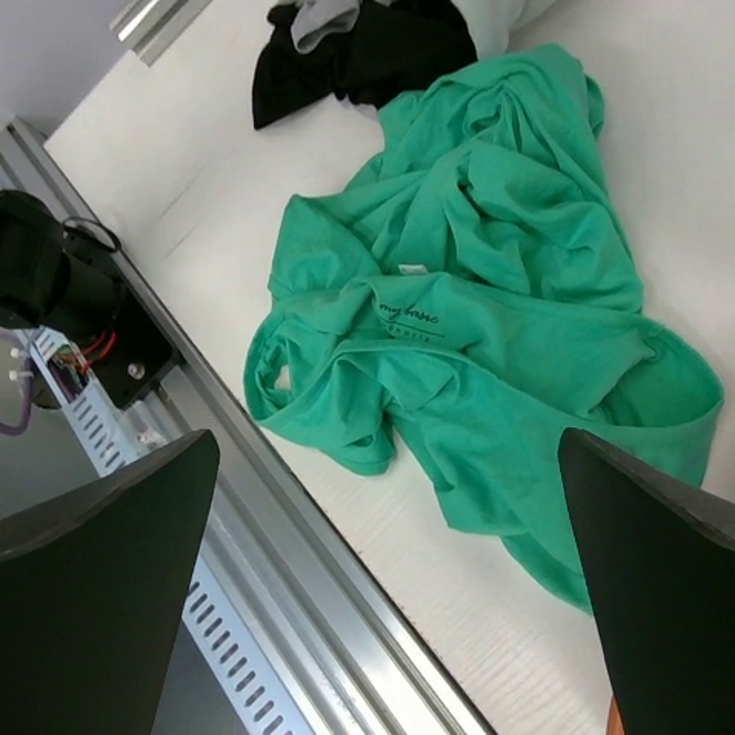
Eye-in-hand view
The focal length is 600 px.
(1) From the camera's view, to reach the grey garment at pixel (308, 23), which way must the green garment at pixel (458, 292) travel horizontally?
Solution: left
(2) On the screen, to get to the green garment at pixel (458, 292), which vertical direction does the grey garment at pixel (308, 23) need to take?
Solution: down
